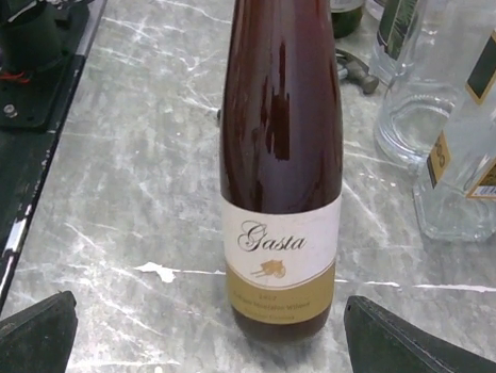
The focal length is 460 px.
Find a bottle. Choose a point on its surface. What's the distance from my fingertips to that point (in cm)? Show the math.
Where the fingertips would meet: at (207, 307), depth ≈ 14.9 cm
Bottle: at (281, 113), depth ≈ 23.8 cm
Forward = object depth - fingertip depth = 23.8 - 14.9 = 8.9 cm
Right of the fingertips ≈ 3.5 cm
Down from the fingertips ≈ -8.9 cm
Total distance = √(forward² + right² + down²) = √(8.9² + 3.5² + (-8.9)²) = 13.1 cm
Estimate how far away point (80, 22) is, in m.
0.541
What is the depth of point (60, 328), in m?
0.136
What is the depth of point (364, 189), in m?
0.420
